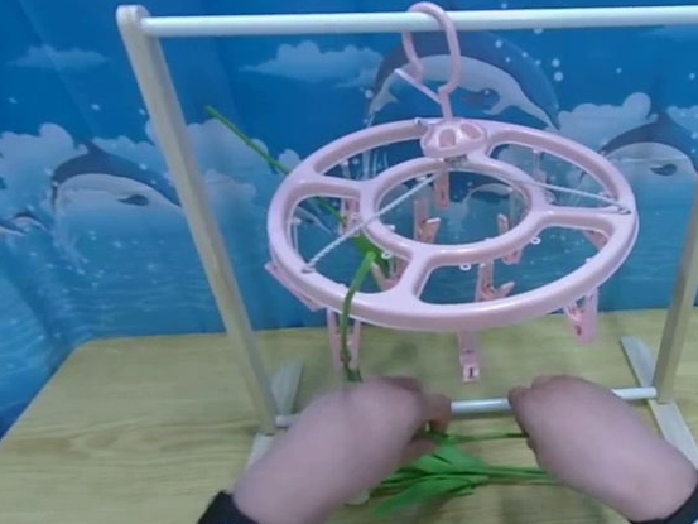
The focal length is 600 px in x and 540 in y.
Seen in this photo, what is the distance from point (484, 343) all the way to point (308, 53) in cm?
42.3

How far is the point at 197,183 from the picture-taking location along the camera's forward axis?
0.500m

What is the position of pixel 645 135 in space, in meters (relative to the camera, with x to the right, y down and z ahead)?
(0.311, -0.150, 0.587)

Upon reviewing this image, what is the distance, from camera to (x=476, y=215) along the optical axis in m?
0.676

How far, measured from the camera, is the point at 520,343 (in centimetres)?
74.4

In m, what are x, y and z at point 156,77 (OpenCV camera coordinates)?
(-0.131, -0.143, 0.464)

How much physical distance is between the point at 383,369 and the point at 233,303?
0.238 m

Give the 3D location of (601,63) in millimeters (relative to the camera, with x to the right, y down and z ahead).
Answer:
(241, -214, 545)

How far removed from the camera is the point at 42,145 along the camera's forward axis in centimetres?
68.3

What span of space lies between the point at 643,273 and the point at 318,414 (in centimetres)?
51.4

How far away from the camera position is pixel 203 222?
520 millimetres

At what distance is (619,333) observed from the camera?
73.3 centimetres

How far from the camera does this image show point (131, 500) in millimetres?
629

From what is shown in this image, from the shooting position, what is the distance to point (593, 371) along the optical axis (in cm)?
69.7

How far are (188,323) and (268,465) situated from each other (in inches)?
18.54

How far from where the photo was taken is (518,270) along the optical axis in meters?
0.741
